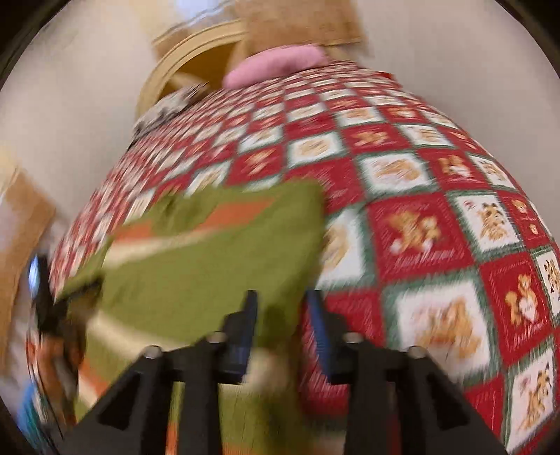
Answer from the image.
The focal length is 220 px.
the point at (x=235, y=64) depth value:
44.3 inches
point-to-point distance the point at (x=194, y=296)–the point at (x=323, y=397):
5.7 inches
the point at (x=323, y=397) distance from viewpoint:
4.4 inches
